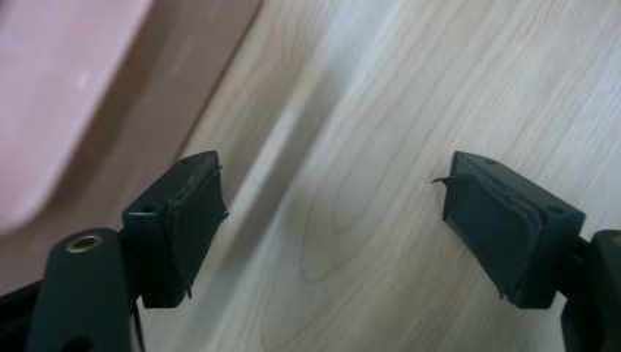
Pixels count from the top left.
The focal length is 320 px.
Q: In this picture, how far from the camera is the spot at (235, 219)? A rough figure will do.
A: about 5 inches
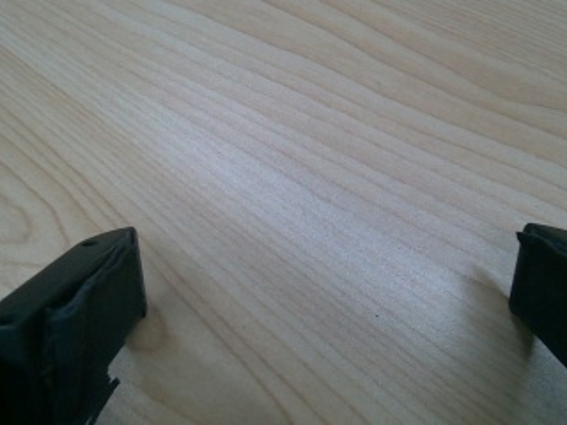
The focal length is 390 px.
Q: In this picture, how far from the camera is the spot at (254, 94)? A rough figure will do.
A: about 5 inches
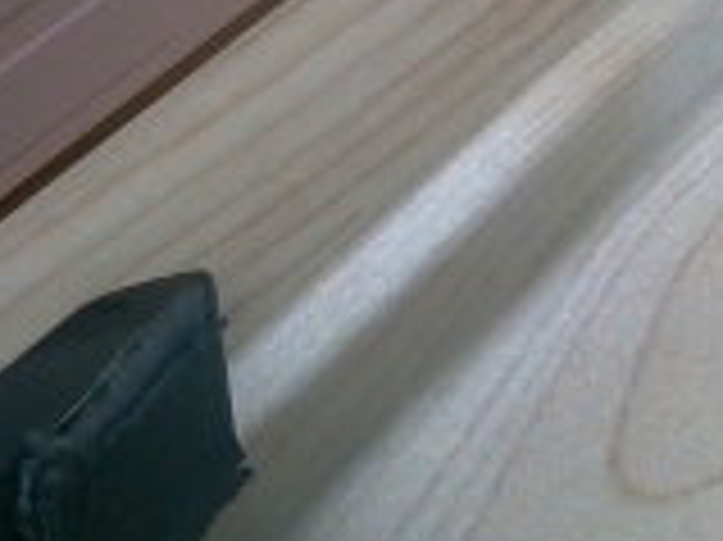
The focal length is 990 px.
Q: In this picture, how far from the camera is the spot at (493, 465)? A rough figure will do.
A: about 4 inches
